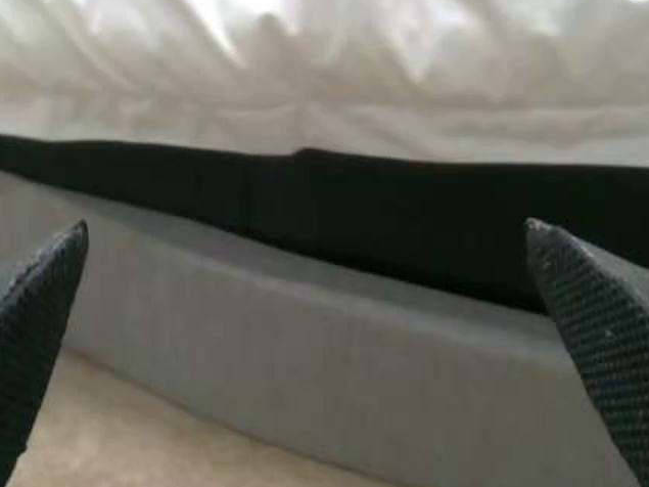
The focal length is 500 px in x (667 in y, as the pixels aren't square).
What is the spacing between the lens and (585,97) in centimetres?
30.9

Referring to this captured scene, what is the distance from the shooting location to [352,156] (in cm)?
39.0

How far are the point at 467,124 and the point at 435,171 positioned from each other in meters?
0.043

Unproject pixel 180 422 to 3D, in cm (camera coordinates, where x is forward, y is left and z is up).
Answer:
(50.0, 14.7, -13.6)

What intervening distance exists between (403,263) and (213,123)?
178 mm

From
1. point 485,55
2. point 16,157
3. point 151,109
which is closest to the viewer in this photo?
point 485,55

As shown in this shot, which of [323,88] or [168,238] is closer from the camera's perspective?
[323,88]

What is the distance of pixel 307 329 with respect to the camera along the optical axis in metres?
0.432

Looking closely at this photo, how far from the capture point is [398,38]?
31.8 cm

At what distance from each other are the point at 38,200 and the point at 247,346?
0.949 ft

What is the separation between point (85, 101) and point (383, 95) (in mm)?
257

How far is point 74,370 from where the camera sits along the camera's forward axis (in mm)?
544

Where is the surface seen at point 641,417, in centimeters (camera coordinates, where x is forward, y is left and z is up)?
(9.6, -5.5, -2.3)

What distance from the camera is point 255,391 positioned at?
1.535 ft

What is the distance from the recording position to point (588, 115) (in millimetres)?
315

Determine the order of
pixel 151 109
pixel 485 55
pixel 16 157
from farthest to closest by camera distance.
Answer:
1. pixel 16 157
2. pixel 151 109
3. pixel 485 55

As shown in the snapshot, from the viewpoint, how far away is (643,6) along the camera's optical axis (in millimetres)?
280

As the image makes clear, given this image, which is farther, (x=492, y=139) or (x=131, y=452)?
(x=131, y=452)

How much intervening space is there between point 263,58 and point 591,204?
0.234m

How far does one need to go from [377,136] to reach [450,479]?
22.5cm

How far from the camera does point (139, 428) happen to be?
490 millimetres

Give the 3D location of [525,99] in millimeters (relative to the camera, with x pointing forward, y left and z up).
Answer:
(318, -121, 66)
